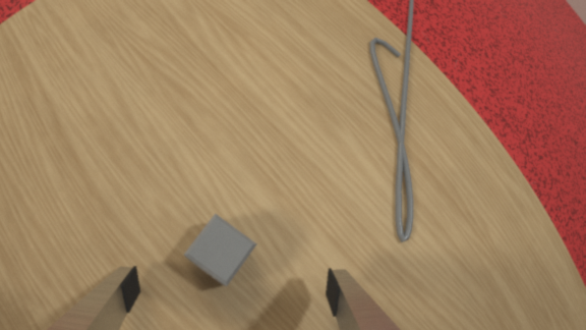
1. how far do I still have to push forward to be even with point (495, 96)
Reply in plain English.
The fingertips would come level with point (495, 96) after a forward move of 10.9 cm.
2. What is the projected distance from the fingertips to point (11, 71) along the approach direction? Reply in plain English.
Along the tool axis, point (11, 71) sits beyond the tool tip by 5.1 cm.
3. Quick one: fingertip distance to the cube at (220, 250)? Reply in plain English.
The straight-line distance between the gripper tips and the cube at (220, 250) is 1.7 cm.
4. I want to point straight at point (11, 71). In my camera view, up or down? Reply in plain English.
To be aimed dead at point (11, 71), I should move in my camera view up.
